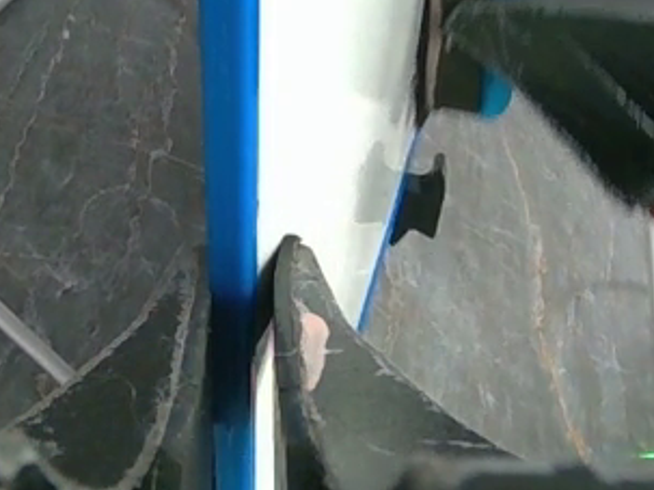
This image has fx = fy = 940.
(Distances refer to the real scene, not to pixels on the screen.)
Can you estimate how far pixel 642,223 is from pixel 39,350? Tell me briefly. The 3D distance between pixel 39,350 and pixel 642,223 comes to 475 mm.
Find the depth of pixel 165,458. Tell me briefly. By my estimate, pixel 165,458 is 74 mm from the camera.
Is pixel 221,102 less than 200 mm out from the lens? yes
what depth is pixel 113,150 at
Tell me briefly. The distance between the lens and pixel 113,150 is 265 mm.
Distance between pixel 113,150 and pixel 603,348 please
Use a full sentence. Pixel 603,348 lies at a distance from pixel 113,150 of about 312 mm.
